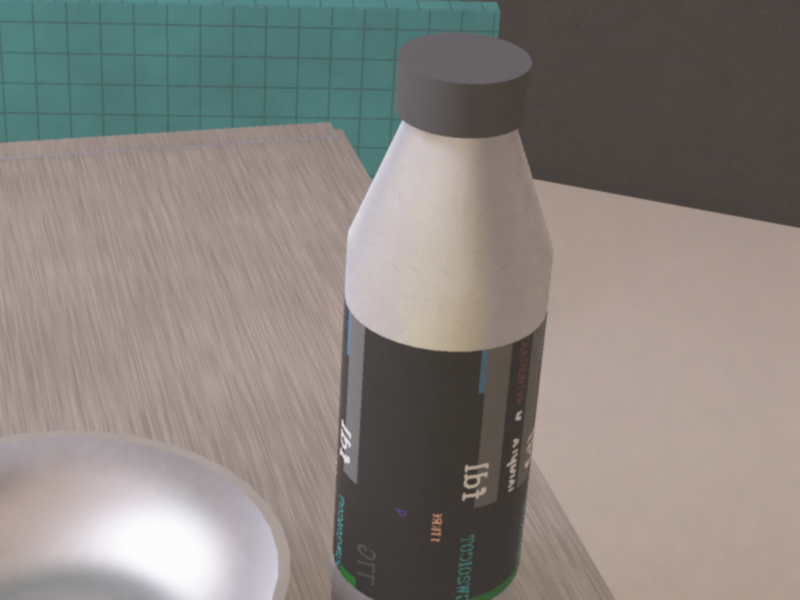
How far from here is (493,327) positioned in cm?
40.8

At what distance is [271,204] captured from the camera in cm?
67.0

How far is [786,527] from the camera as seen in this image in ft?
9.107

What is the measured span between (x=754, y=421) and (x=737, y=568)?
41.6 centimetres

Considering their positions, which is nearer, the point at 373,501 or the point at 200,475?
the point at 373,501

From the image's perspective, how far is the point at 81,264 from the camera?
62.2 centimetres

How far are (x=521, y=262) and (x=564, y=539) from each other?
0.123 metres

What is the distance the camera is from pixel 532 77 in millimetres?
3699

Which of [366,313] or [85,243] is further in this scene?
[85,243]

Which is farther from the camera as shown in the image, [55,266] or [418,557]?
[55,266]

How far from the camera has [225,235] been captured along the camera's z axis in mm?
646

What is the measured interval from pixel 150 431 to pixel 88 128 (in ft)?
2.636

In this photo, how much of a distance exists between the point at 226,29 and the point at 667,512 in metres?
1.694

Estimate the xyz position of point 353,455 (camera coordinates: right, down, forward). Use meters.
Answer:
(-0.011, 0.038, 0.436)

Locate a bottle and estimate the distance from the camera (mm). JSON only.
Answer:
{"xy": [442, 336], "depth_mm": 407}

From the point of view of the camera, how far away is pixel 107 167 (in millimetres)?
689

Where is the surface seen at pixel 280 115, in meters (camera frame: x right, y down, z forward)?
(-0.088, -0.136, 1.314)

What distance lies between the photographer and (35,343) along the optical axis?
1.886ft
